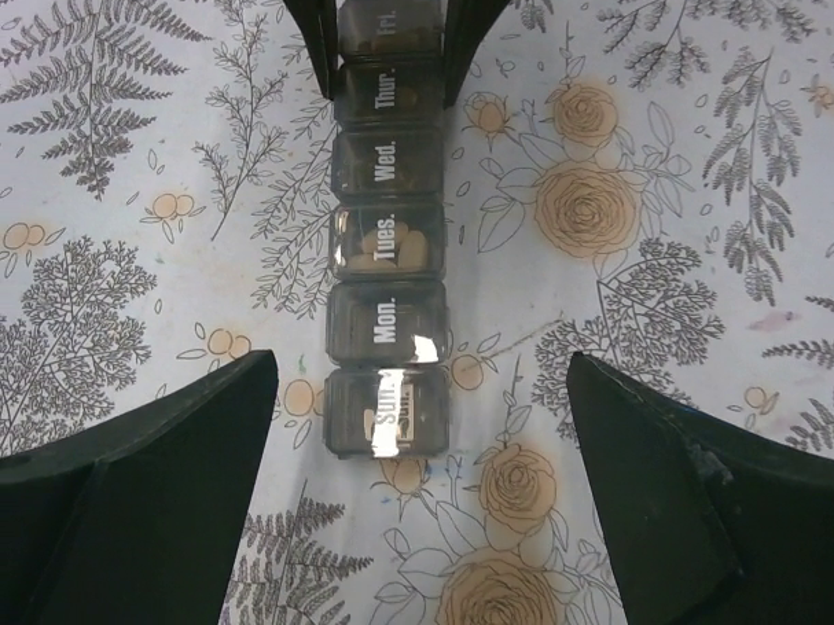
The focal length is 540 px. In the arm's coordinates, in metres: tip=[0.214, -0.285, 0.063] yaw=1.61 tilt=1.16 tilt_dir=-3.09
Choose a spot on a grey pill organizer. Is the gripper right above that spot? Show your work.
Grey pill organizer: at (388, 390)
Going straight down, the gripper lands at: (424, 376)
Offset right in the picture ≈ -0.011 m
Offset up in the picture ≈ -0.005 m
Picture right, in the arm's axes = (cos(yaw), sin(yaw)) = (cos(1.61), sin(1.61)) = (-0.039, 0.999)
Picture up, in the arm's axes = (-sin(yaw), cos(yaw)) = (-0.999, -0.039)
Move = offset right · picture right + offset up · picture up = -0.011 · (-0.039, 0.999) + (-0.005) · (-0.999, -0.039) = (0.005, -0.011) m
Goal = tip + move = (0.214, -0.285) + (0.005, -0.011) = (0.219, -0.296) m
Distance to move = √(0.005² + (-0.011)²) = 0.012 m
Lined up (within 0.02 m)? 0.012 < 0.02, so yes
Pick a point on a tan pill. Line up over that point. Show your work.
Tan pill: at (415, 247)
Going straight down, the gripper lands at: (424, 376)
Offset right in the picture ≈ -0.003 m
Offset up in the picture ≈ 0.044 m
Picture right, in the arm's axes = (cos(yaw), sin(yaw)) = (cos(1.61), sin(1.61)) = (-0.039, 0.999)
Picture up, in the arm's axes = (-sin(yaw), cos(yaw)) = (-0.999, -0.039)
Move = offset right · picture right + offset up · picture up = -0.003 · (-0.039, 0.999) + 0.044 · (-0.999, -0.039) = (-0.044, -0.005) m
Goal = tip + move = (0.214, -0.285) + (-0.044, -0.005) = (0.170, -0.290) m
Distance to move = √((-0.044)² + (-0.005)²) = 0.044 m
Lined up already (within 0.02 m)? 0.044 ≥ 0.02, so no
